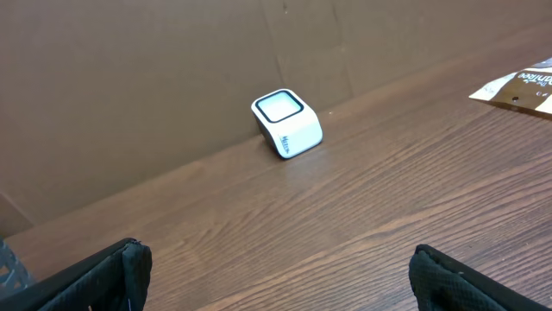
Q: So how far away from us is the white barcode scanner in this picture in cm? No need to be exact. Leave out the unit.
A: 49
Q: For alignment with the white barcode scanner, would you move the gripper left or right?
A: right
